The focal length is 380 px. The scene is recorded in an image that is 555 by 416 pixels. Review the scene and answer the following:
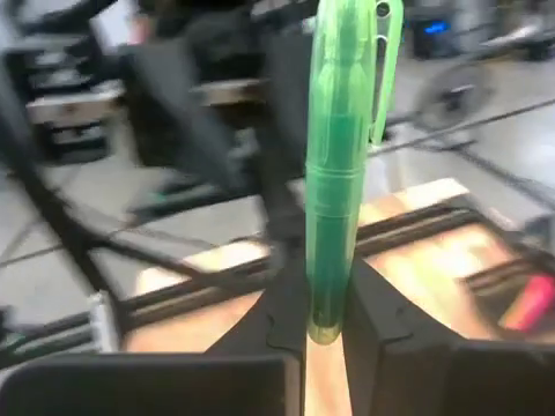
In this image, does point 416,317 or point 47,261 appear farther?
point 47,261

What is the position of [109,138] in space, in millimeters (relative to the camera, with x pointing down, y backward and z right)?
(-35, -188, -84)

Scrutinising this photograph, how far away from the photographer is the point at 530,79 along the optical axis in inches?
146.69

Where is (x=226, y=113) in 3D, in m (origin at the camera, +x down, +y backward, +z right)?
(-0.053, -0.210, -0.029)

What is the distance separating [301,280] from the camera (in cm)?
8.8

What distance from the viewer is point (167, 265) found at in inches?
26.90

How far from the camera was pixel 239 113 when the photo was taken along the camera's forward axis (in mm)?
211

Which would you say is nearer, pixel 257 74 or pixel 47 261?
pixel 257 74

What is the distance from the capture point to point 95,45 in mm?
174

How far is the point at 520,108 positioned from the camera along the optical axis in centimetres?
322.1

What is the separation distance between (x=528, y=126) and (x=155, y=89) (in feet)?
11.40

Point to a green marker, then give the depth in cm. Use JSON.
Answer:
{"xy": [337, 162], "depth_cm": 8.1}

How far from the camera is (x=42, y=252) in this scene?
3168 mm

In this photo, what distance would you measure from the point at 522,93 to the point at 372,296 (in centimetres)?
424.1

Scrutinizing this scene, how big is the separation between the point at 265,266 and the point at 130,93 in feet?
2.06

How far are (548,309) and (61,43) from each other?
654 millimetres

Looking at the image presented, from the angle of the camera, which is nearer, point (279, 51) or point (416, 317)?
point (416, 317)

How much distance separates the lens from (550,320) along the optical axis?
52.2cm
